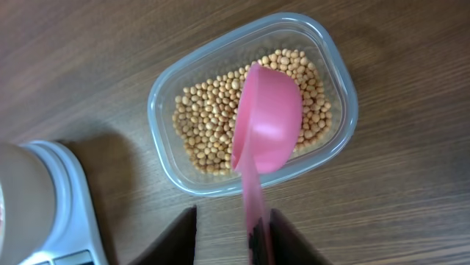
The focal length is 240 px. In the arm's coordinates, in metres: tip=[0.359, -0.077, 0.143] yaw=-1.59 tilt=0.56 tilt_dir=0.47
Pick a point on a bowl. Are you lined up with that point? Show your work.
Bowl: at (289, 30)
Spot straight below the gripper: (266, 185)
Gap right in the picture ~ 0.019 m
Gap up in the picture ~ 0.116 m
Picture right, in the arm's axes = (cos(yaw), sin(yaw)) = (cos(-1.59), sin(-1.59)) = (-0.019, -1.000)
Picture up, in the arm's axes = (-sin(yaw), cos(yaw)) = (1.000, -0.019)
Move = gap right * picture right + gap up * picture up = 0.019 * (-0.019, -1.000) + 0.116 * (1.000, -0.019) = (0.116, -0.021) m
New position = tip + move = (0.359, -0.077) + (0.116, -0.021) = (0.475, -0.098) m
Distance to move = sqrt(0.116**2 + (-0.021)**2) = 0.118 m
Lined up (within 0.02 m)? 0.118 >= 0.02, so no
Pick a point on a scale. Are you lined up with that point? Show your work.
Scale: at (72, 246)
Spot straight below the gripper: (266, 185)
Gap right in the picture ~ -0.253 m
Gap up in the picture ~ -0.098 m
Picture right, in the arm's axes = (cos(yaw), sin(yaw)) = (cos(-1.59), sin(-1.59)) = (-0.019, -1.000)
Picture up, in the arm's axes = (-sin(yaw), cos(yaw)) = (1.000, -0.019)
Move = gap right * picture right + gap up * picture up = -0.253 * (-0.019, -1.000) + (-0.098) * (1.000, -0.019) = (-0.093, 0.255) m
New position = tip + move = (0.359, -0.077) + (-0.093, 0.255) = (0.266, 0.178) m
Distance to move = sqrt((-0.093)**2 + 0.255**2) = 0.271 m
Lined up (within 0.02 m)? 0.271 >= 0.02, so no
